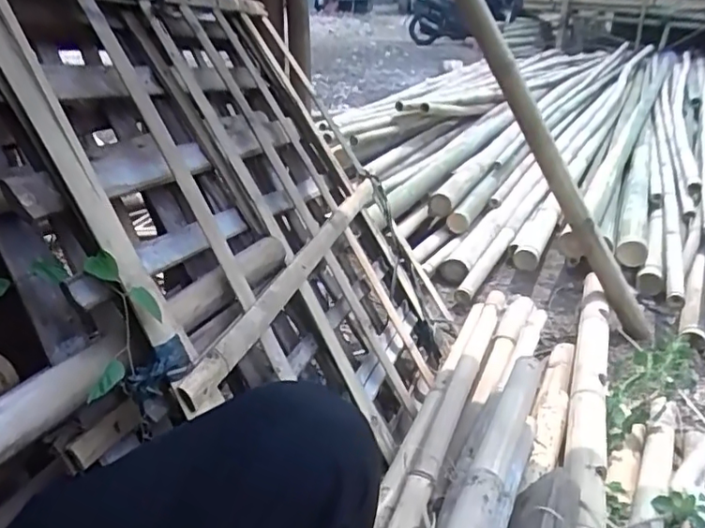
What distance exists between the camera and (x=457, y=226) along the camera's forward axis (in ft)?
6.422

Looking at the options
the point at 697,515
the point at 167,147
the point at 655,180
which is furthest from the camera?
the point at 655,180

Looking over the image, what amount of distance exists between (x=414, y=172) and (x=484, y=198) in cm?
27.9

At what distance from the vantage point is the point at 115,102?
874mm

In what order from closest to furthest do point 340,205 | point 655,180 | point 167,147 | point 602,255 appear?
point 167,147 → point 340,205 → point 602,255 → point 655,180

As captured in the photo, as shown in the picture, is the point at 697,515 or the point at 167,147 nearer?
the point at 167,147

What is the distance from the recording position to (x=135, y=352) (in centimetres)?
62.4

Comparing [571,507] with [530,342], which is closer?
[571,507]

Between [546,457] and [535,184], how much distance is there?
1.248 metres

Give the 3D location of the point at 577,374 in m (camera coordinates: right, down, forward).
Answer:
(0.473, 0.231, 1.223)

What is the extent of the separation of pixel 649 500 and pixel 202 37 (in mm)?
1083

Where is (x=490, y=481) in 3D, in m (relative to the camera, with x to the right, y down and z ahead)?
(0.183, 0.289, 0.772)

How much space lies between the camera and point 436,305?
148.1 centimetres

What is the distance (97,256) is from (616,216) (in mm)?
1844

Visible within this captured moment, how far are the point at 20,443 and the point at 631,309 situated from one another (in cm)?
139.5

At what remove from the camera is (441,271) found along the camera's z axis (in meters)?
1.879

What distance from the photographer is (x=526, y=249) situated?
1.840 metres

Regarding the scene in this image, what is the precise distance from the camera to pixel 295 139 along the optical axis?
1.220 metres

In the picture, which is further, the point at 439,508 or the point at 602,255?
the point at 602,255

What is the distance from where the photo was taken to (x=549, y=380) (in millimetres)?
1296

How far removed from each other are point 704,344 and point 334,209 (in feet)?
3.237

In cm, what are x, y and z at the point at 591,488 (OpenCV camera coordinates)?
(38.3, 36.0, 93.5)

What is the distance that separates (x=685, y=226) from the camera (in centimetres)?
204.8
